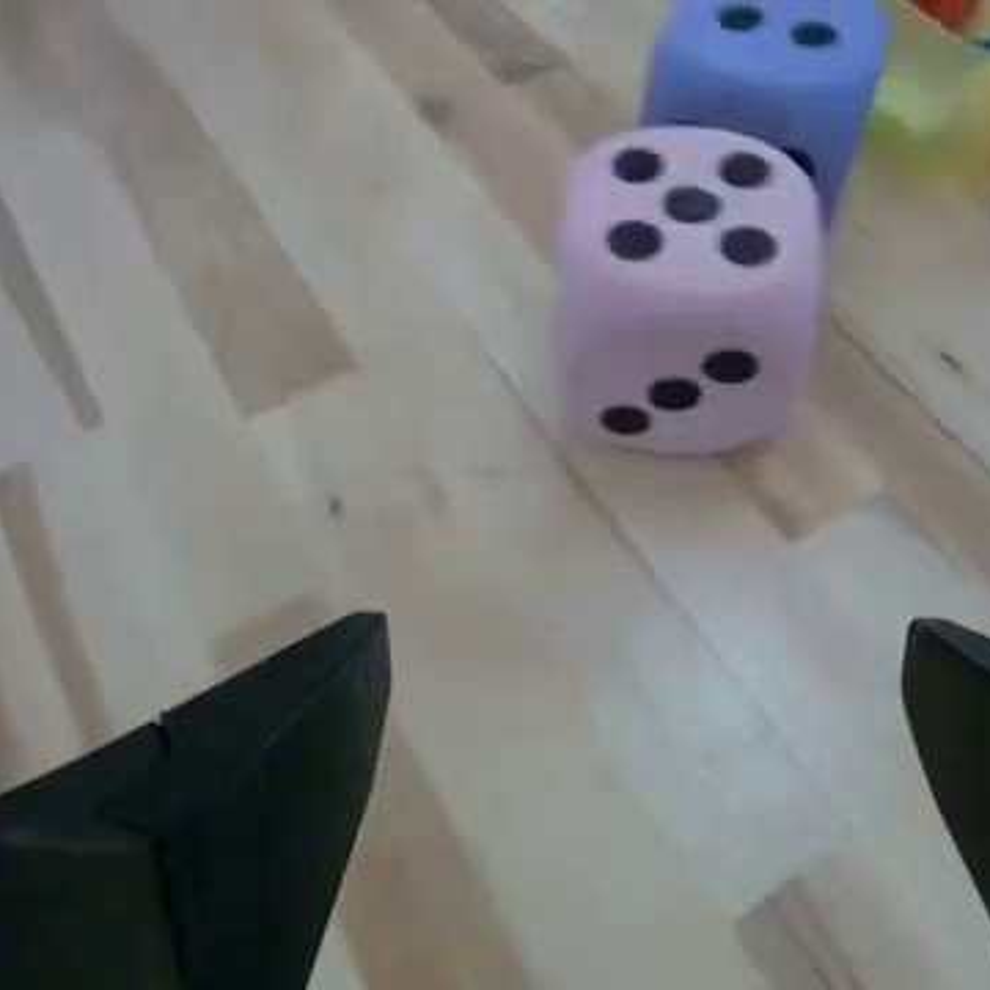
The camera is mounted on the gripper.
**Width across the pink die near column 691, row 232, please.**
Looks like 7.6 cm.

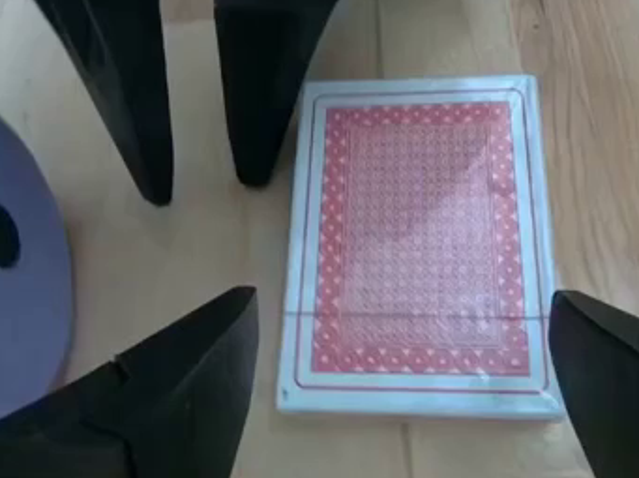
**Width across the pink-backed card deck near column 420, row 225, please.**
Looks like 7.0 cm.

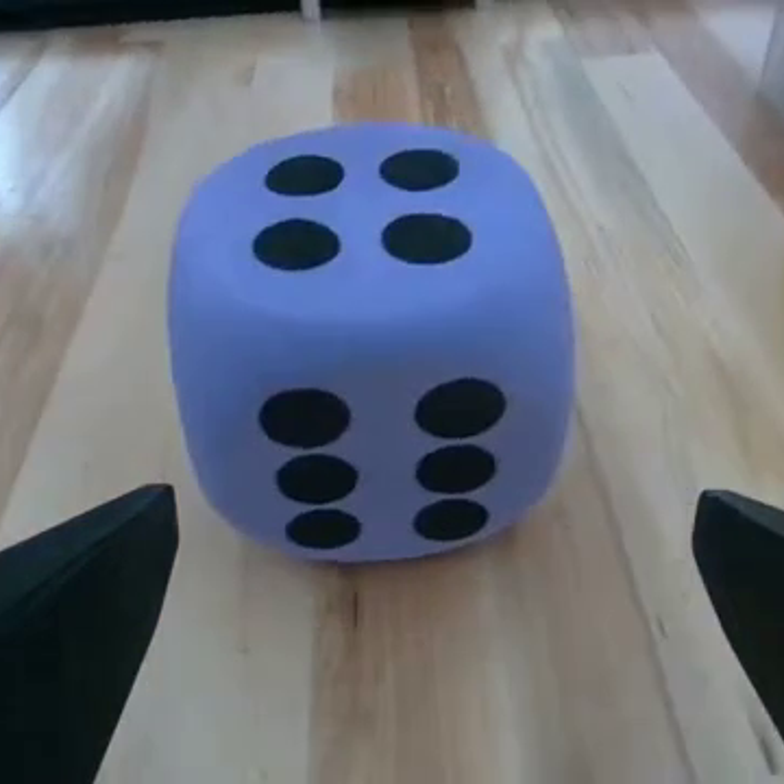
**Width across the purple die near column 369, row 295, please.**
Looks like 7.6 cm.

